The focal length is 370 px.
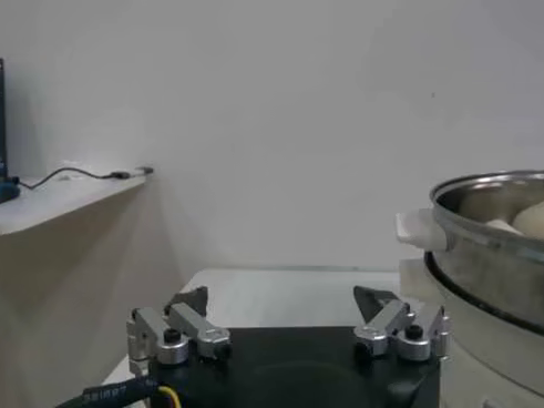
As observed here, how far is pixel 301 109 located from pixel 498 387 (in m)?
0.508

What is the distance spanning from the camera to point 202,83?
0.699m

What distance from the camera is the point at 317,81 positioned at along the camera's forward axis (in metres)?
0.653

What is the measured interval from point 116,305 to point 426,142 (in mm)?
781

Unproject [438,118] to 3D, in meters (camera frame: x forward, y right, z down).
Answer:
(0.626, 0.283, -0.146)

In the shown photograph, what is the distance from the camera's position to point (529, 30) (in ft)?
1.859

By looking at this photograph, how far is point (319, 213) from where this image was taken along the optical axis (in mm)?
715

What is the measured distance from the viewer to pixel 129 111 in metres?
0.746

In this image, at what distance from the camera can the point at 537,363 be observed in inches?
10.71

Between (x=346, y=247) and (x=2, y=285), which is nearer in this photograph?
(x=346, y=247)

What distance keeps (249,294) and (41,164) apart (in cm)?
57.8

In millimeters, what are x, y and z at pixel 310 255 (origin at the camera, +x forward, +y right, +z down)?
(742, 78, 104)

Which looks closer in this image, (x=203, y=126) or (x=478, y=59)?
(x=478, y=59)

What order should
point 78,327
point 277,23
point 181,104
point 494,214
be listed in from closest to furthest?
1. point 494,214
2. point 277,23
3. point 181,104
4. point 78,327

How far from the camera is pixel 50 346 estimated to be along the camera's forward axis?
96.9 centimetres

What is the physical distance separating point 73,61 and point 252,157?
427 mm

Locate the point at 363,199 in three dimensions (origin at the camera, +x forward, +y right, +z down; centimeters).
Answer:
(69.0, 17.2, -0.9)

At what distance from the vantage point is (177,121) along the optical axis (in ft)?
2.391

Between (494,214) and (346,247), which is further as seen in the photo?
(346,247)

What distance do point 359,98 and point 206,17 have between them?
0.316 metres

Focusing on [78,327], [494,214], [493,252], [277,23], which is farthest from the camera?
[78,327]

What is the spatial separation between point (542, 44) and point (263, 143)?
0.472m

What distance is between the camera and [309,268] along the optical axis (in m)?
0.745
